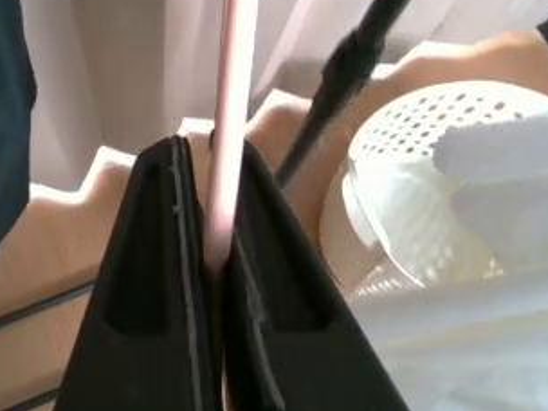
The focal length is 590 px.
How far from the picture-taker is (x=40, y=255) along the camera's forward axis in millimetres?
1188

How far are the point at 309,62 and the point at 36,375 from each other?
2.732 feet

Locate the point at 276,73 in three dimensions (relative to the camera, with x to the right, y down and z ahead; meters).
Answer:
(0.002, -0.263, 1.185)

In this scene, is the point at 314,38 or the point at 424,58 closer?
the point at 314,38

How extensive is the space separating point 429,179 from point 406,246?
156 millimetres

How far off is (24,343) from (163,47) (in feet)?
2.19

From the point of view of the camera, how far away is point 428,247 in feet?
4.29

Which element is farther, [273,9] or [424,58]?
[424,58]

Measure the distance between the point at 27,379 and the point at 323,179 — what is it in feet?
2.47

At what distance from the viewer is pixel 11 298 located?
114.5 centimetres

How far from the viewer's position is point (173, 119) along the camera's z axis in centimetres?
116.1

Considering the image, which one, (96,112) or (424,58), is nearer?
(96,112)

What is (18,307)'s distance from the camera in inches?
44.95

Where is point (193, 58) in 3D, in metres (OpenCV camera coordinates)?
(-0.145, -0.265, 1.048)

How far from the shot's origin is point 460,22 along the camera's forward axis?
1.35 metres

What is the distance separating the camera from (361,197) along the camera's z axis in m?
0.94

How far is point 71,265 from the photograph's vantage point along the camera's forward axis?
46.97 inches

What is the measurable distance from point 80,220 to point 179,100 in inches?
14.13

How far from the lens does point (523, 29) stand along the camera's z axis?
1574 millimetres

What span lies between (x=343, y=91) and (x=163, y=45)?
0.46 m

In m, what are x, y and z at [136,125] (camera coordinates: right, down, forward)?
(-0.269, -0.156, 1.120)
